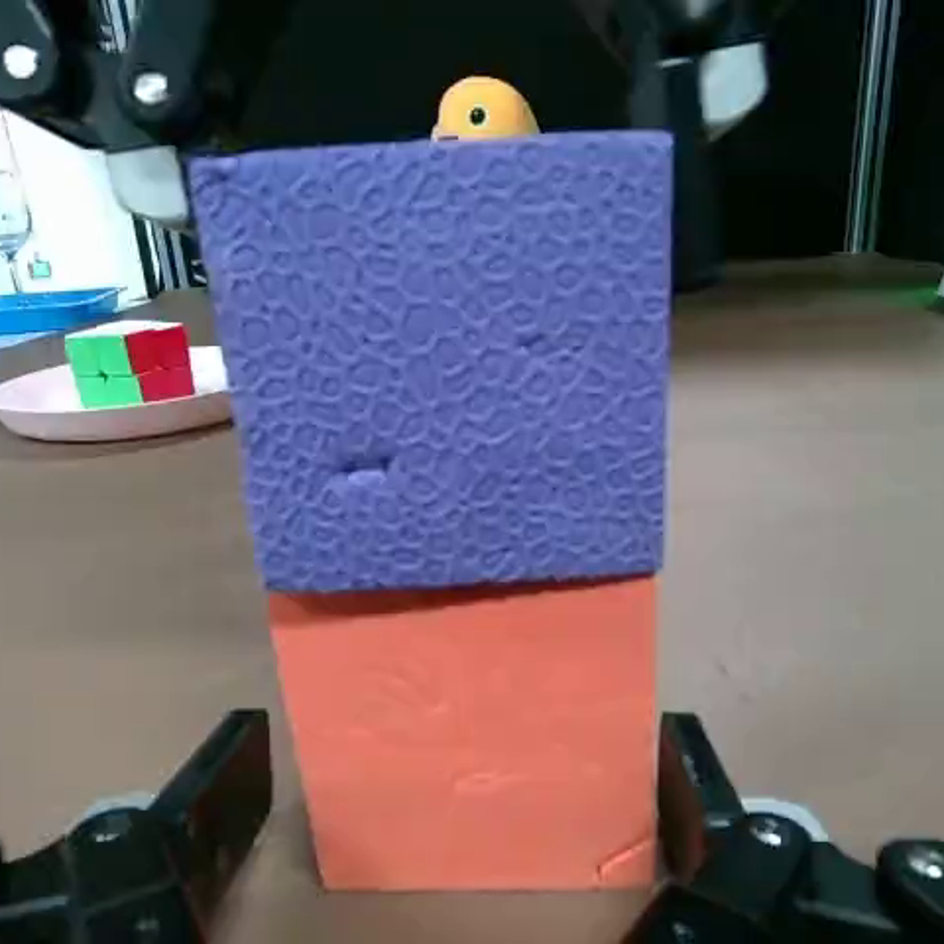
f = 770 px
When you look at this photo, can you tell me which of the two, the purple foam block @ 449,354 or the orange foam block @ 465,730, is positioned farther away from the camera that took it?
orange foam block
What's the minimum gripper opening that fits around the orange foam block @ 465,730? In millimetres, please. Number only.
61
